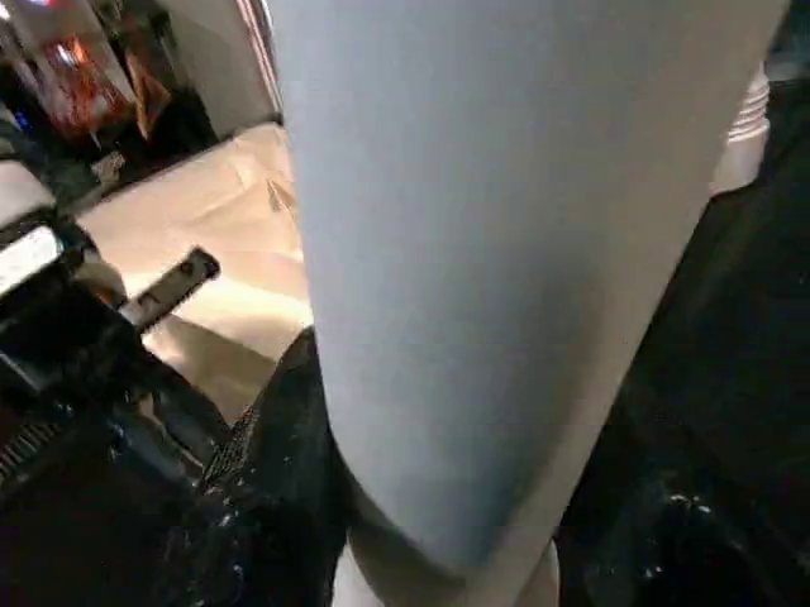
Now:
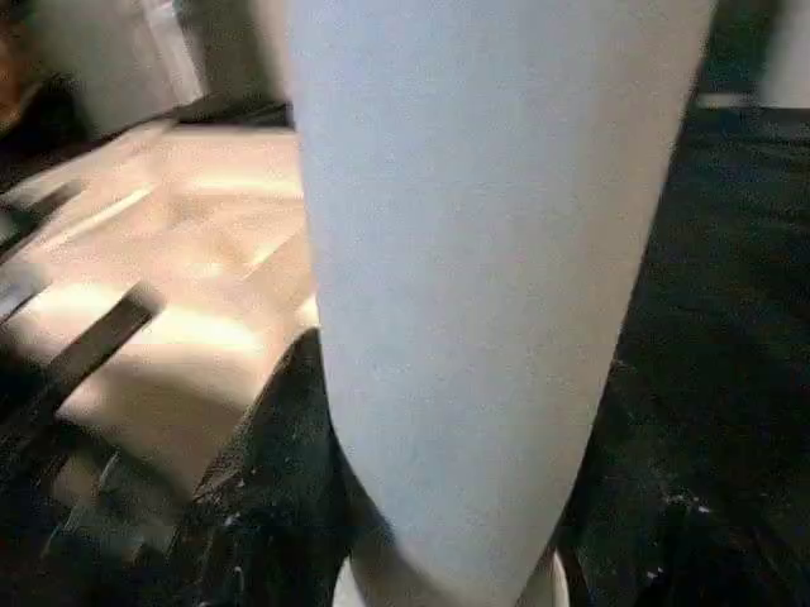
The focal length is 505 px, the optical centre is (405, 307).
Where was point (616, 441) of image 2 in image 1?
on the gripper
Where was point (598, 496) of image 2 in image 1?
on the gripper
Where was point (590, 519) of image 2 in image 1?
on the gripper
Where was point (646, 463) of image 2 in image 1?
on the gripper
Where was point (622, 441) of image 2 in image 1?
on the gripper
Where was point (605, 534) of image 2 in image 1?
on the gripper
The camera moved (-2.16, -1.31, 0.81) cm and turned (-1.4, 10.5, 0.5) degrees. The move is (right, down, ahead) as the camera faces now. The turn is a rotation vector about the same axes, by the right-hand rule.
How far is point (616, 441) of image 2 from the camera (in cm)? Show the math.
In image 1: it moves with the camera, so can't triangulate
Estimated depth: about 6.9 cm
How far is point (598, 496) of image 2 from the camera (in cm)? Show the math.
In image 1: it moves with the camera, so can't triangulate
Estimated depth: about 7.3 cm
